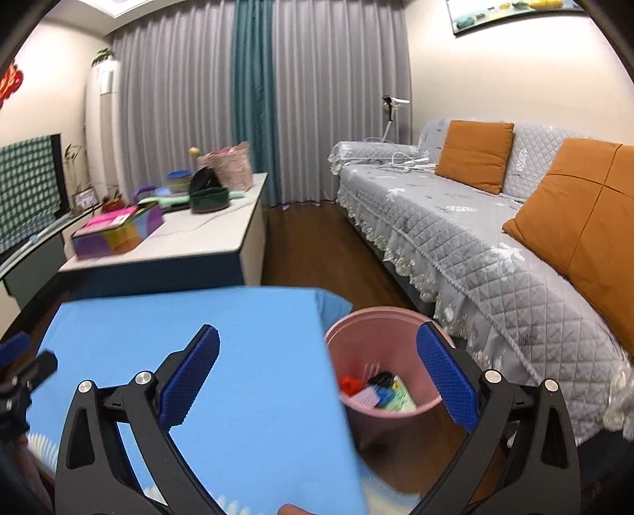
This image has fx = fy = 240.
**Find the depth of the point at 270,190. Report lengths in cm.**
216.8 cm

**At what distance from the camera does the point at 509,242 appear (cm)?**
43.0 cm

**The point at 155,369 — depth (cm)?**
30.0 cm

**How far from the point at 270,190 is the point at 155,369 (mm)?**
2047 mm

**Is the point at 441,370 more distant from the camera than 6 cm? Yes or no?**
yes

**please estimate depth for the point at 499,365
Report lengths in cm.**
37.9 cm

